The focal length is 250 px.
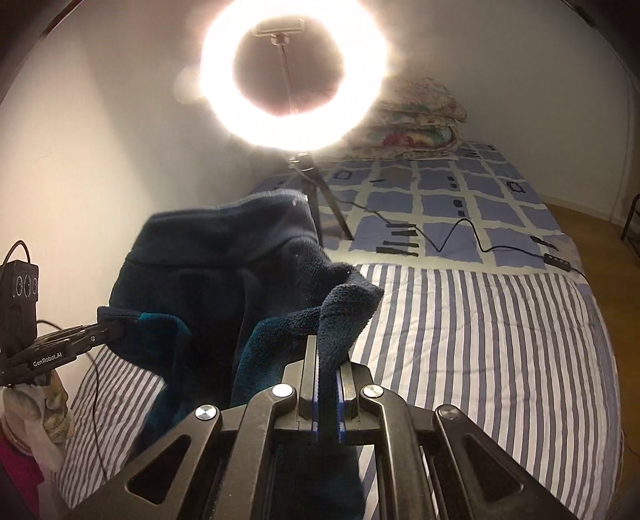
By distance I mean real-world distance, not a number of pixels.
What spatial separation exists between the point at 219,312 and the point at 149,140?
588 millimetres

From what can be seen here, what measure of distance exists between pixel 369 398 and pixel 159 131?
73.1cm

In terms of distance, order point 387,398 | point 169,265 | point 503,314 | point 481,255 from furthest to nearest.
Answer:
point 481,255 > point 503,314 > point 169,265 > point 387,398

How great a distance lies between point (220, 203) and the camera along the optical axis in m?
0.740

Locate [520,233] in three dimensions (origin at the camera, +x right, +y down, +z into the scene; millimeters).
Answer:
(428, -91, 390)

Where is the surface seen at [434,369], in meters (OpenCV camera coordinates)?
(0.136, 0.110, 0.254)

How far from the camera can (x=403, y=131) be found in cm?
71.0

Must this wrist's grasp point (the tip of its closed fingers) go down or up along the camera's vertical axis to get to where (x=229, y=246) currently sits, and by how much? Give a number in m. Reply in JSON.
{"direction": "up", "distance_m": 0.059}

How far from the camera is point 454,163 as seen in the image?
69.8 cm

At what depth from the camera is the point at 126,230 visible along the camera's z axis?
45.8cm

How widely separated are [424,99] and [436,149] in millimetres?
194

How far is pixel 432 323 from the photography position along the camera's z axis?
29.9cm

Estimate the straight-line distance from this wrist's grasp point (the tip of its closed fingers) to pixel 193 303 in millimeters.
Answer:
117

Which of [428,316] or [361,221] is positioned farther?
[361,221]

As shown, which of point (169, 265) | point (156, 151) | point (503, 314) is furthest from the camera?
point (156, 151)

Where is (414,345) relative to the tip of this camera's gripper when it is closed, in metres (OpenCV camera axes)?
(0.117, 0.051, 0.154)

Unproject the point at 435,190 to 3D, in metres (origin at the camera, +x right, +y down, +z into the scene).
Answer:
(0.307, -0.226, 0.571)

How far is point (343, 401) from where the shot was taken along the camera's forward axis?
0.073m

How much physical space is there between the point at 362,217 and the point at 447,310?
0.298 meters

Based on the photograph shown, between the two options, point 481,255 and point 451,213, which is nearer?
point 481,255

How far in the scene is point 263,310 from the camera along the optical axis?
17.3 cm

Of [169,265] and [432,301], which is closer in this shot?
[169,265]

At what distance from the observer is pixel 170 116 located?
1.578ft

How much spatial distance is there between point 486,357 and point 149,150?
0.805 m

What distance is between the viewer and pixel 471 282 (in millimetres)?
331

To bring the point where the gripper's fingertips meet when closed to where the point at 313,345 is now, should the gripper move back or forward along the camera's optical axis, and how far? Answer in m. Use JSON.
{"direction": "back", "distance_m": 0.025}

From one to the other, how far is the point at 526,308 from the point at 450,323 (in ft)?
0.455
